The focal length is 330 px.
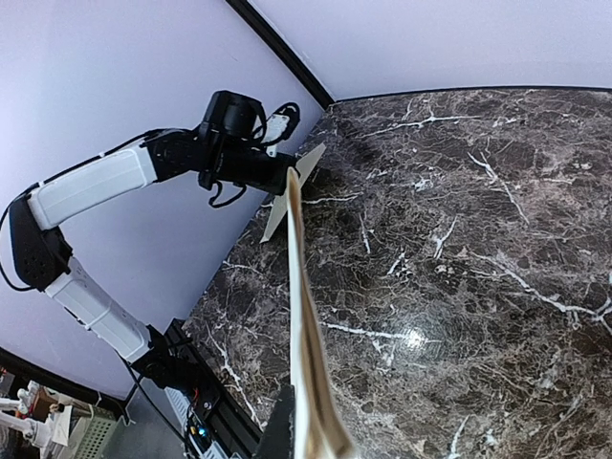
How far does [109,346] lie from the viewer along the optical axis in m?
0.670

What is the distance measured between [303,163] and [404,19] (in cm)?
36.7

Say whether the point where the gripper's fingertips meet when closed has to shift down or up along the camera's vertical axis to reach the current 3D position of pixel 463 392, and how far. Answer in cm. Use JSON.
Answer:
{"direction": "down", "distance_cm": 12.5}

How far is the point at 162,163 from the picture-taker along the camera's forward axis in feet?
1.281

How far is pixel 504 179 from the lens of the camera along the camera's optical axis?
400 millimetres

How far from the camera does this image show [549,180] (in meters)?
0.349

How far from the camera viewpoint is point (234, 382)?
1.700 ft

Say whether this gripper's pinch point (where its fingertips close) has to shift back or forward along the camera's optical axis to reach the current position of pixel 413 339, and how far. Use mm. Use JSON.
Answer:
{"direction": "forward", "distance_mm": 278}

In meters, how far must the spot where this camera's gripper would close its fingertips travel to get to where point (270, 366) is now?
0.432

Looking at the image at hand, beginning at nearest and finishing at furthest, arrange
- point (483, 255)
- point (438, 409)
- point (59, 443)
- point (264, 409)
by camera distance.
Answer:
1. point (438, 409)
2. point (483, 255)
3. point (264, 409)
4. point (59, 443)

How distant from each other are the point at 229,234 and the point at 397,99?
50.9 centimetres

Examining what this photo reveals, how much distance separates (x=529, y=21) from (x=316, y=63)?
55.0 centimetres

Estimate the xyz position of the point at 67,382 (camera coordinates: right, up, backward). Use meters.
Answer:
(-0.555, -0.367, -0.598)

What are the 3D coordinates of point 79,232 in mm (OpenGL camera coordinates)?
(-455, -6, -583)

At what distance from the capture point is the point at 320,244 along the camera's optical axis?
57.7 centimetres

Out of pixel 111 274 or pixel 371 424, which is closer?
pixel 371 424

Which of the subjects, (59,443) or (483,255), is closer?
(483,255)

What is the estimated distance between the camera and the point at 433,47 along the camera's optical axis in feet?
1.743

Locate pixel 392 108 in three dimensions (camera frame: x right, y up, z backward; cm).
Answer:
(20.8, 26.5, -66.4)

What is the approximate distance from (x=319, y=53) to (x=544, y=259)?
0.688 meters

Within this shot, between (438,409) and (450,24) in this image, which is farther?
(450,24)

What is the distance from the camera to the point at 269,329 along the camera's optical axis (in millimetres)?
539

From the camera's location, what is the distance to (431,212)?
45.9 cm

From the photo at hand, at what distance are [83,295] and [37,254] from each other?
9.6cm

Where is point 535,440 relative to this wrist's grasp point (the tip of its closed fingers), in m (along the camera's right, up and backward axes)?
(0.233, -0.154, -0.121)

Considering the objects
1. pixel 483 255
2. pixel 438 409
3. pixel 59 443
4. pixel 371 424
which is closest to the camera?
pixel 438 409

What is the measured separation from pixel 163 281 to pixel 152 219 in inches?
5.93
